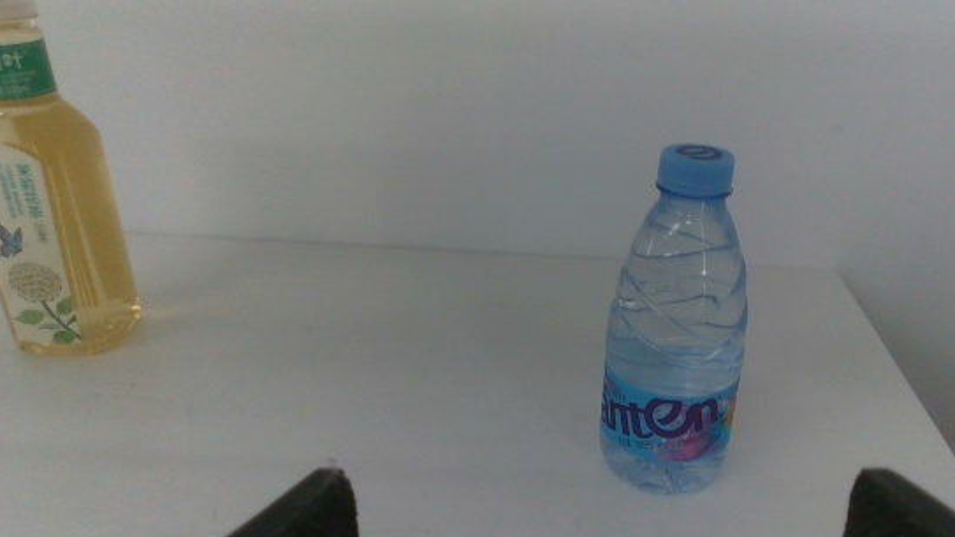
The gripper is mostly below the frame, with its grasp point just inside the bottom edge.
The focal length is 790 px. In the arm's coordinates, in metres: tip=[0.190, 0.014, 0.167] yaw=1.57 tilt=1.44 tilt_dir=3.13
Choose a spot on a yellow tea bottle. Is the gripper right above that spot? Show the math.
Yellow tea bottle: pixel (58, 212)
Going straight down, the gripper lands: below the picture
Gap right in the picture ≈ -0.278 m
Gap up in the picture ≈ 0.326 m
Picture right, in the arm's axes = (cos(yaw), sin(yaw)) = (cos(1.57), sin(1.57)) = (0.001, 1.000)
Picture up, in the arm's axes = (-sin(yaw), cos(yaw)) = (-1.000, 0.001)
Move = gap right × picture right + gap up × picture up = -0.278 × (0.001, 1.000) + 0.326 × (-1.000, 0.001) = (-0.326, -0.278) m
Target = tip + move = (0.190, 0.014) + (-0.326, -0.278) = (-0.136, -0.264) m
Length of the move = √((-0.326)² + (-0.278)²) = 0.428 m
Lined up (within 0.02 m)? 0.428 ≥ 0.02, so no
